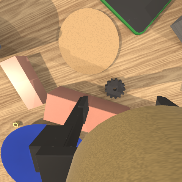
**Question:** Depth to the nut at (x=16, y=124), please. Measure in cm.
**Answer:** It's about 22 cm away.

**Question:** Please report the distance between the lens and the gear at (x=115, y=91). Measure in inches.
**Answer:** It's 6 in away.

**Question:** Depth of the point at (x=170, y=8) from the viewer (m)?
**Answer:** Depth: 0.13 m.

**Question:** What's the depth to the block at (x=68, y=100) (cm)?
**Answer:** Roughly 15 cm.

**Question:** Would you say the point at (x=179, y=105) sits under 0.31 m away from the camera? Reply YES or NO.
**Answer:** YES

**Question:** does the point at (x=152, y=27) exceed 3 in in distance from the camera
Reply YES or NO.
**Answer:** YES

